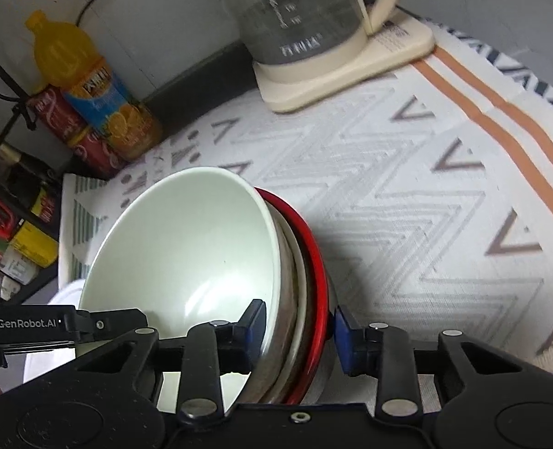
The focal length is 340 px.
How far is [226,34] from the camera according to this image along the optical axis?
1.561ft

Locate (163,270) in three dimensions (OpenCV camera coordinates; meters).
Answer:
(-0.073, 0.030, 0.212)

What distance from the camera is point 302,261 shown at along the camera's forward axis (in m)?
0.141

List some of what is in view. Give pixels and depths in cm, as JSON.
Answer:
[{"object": "green bowl", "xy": [180, 255], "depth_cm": 21.1}, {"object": "kettle", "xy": [302, 1], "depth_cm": 29.1}, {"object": "red plate", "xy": [317, 272], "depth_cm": 14.0}]

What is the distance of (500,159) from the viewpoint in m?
0.238

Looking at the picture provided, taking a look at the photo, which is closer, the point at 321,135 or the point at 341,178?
the point at 341,178

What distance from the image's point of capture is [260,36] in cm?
33.6

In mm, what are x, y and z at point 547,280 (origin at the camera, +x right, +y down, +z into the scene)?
(188, 39, 180)

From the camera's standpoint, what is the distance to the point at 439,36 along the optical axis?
353mm

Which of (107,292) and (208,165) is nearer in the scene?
(107,292)

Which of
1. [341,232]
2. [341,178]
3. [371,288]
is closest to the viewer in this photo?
[371,288]

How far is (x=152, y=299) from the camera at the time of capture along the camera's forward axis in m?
0.209

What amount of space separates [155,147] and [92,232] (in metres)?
0.158

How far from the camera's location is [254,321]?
0.111 meters

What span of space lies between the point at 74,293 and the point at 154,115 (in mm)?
300

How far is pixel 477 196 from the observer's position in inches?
9.24

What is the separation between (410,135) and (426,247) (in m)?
0.119

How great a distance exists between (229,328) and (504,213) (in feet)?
0.734
